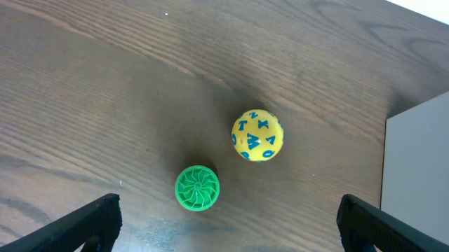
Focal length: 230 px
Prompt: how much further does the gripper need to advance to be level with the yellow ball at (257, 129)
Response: roughly 15.9 cm

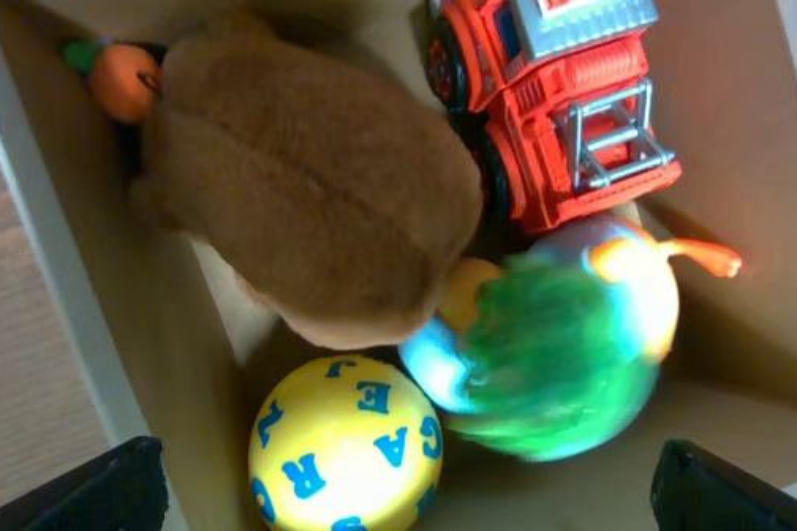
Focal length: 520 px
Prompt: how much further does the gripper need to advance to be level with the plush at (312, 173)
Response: roughly 5.1 cm

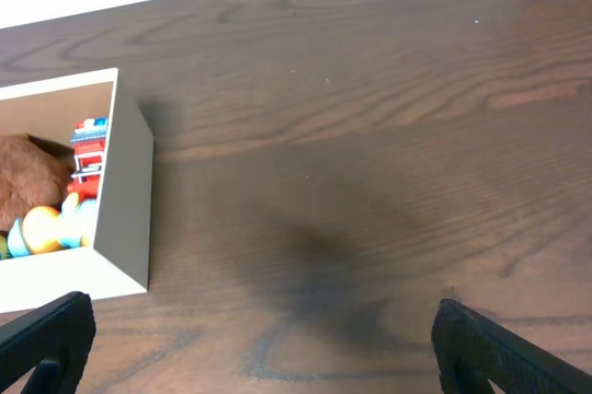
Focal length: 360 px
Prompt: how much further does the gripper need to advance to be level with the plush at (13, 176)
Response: roughly 21.6 cm

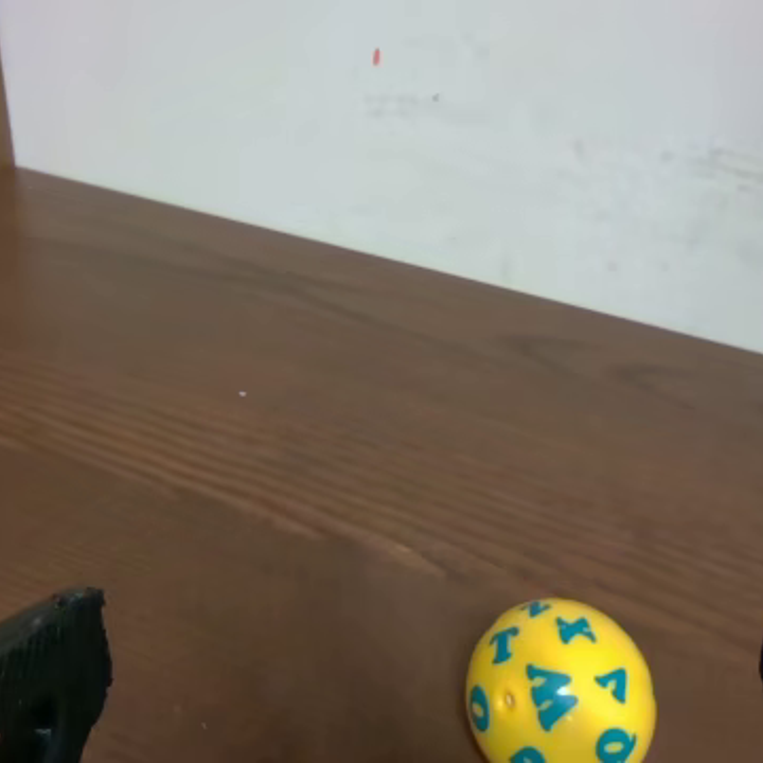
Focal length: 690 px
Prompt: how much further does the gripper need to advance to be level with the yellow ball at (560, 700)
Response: roughly 7.6 cm

